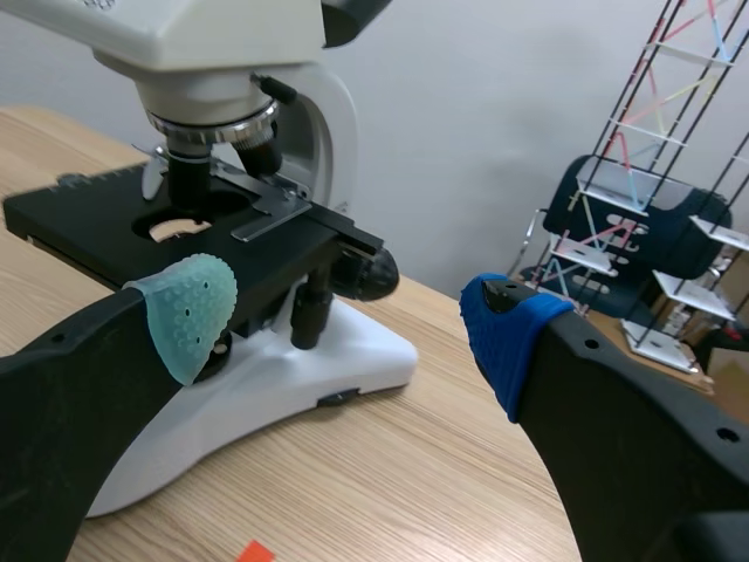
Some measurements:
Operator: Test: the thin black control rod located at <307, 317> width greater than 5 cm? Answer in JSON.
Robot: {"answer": false}
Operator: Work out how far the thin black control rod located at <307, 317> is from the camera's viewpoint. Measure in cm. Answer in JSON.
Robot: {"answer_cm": 33.5}
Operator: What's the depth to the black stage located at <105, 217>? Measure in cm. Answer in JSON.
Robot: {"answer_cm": 24.3}
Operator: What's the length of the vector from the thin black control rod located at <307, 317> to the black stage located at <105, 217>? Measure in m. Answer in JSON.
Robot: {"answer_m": 0.145}
